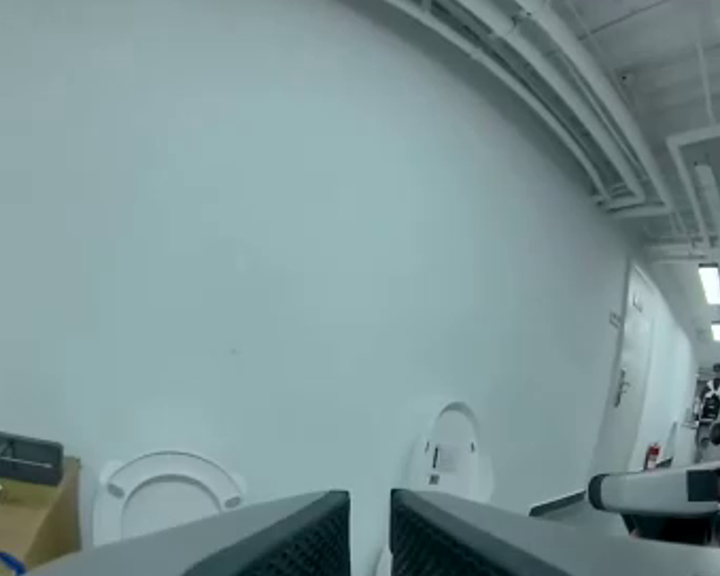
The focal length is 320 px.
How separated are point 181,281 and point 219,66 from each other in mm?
743

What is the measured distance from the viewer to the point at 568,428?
178.2 centimetres

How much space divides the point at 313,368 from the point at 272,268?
1.153 feet

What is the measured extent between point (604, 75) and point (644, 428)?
3.536 metres

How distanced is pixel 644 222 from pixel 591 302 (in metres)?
1.313

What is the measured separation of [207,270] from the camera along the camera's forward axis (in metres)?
0.917

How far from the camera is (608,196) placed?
1.994 meters

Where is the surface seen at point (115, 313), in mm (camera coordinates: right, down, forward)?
(-687, 53, 788)

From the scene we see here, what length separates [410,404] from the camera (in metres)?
1.205

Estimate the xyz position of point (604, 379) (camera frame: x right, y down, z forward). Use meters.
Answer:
(1.905, 0.660, 2.063)

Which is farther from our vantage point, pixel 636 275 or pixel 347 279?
pixel 636 275

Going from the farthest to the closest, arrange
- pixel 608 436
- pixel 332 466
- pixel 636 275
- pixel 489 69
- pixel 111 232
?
pixel 636 275, pixel 608 436, pixel 489 69, pixel 332 466, pixel 111 232

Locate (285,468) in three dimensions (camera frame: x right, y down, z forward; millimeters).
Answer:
(-255, 600, 960)

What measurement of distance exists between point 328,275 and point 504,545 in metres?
1.053

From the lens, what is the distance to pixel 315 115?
112.0 centimetres

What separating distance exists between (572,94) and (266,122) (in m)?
1.509

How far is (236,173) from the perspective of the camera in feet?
3.217

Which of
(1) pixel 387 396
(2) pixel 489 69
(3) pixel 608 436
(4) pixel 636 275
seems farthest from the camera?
(4) pixel 636 275

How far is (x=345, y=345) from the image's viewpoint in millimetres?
1100

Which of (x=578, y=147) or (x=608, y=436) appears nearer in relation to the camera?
(x=578, y=147)

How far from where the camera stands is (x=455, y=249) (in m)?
1.373

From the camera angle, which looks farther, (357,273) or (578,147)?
(578,147)

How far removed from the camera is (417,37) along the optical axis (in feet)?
4.570
